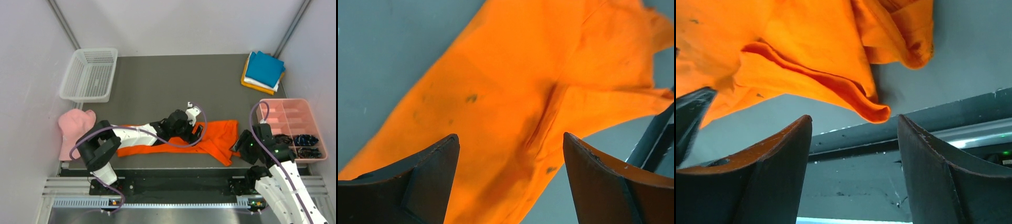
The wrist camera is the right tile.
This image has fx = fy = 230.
Check the distance from my fingertips to the metal rail at 986,131. -> 128 millimetres
